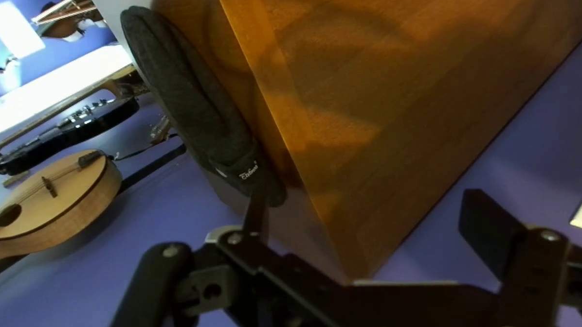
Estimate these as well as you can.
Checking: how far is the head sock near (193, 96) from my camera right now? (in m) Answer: 0.322m.
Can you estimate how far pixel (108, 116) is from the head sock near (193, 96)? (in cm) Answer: 96.8cm.
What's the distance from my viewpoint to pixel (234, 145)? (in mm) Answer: 337mm.
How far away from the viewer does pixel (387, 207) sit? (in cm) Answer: 43.1cm.
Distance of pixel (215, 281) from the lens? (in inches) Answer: 4.5in.
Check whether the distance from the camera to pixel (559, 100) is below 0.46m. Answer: No.
